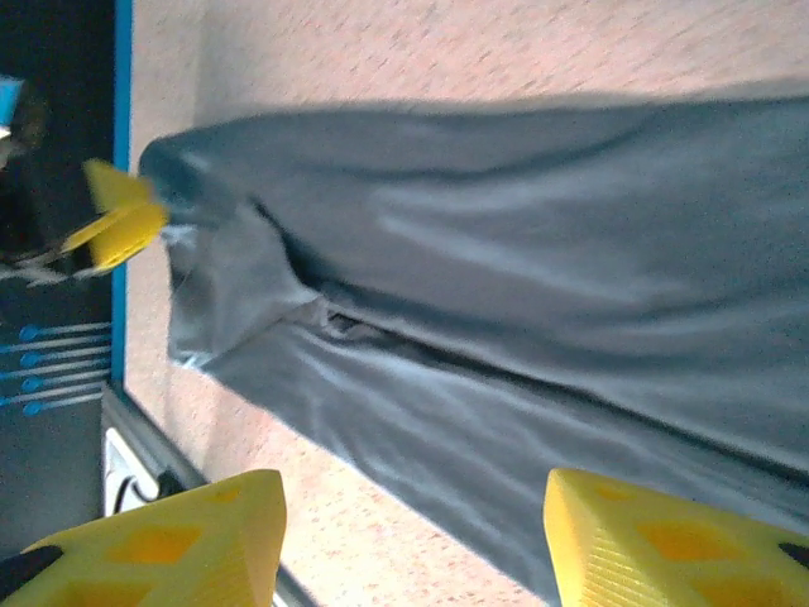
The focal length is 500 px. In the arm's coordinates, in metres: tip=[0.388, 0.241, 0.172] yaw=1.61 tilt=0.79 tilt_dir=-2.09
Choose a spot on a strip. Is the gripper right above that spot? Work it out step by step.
Strip: pixel (531, 316)
Spot straight below the gripper: (652, 366)
Error right in the image: about -0.056 m
Error up in the image: about 0.018 m
Image right, in the arm's axes = (cos(yaw), sin(yaw)) = (cos(1.61), sin(1.61)) = (-0.039, 0.999)
Image up, in the arm's axes = (-sin(yaw), cos(yaw)) = (-0.999, -0.039)
Move = error right * image right + error up * image up = -0.056 * (-0.039, 0.999) + 0.018 * (-0.999, -0.039) = (-0.016, -0.057) m
Goal = tip + move = (0.388, 0.241) + (-0.016, -0.057) = (0.372, 0.184) m
Length of the move = sqrt((-0.016)^2 + (-0.057)^2) = 0.059 m
Lined up (within 0.02 m)? 0.059 >= 0.02, so no
